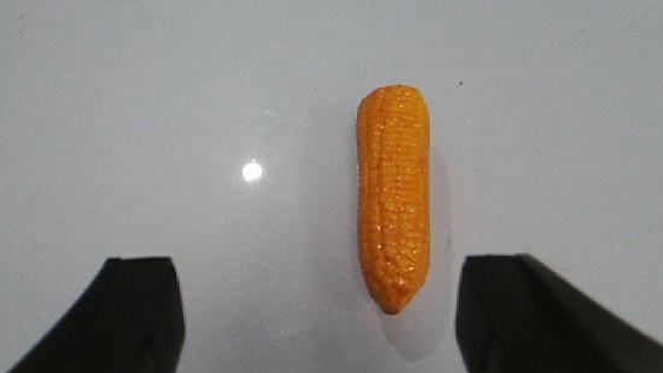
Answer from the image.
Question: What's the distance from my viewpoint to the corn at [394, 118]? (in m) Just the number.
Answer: 0.340

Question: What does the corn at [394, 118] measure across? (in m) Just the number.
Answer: 0.036

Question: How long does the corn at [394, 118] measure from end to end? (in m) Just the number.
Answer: 0.130

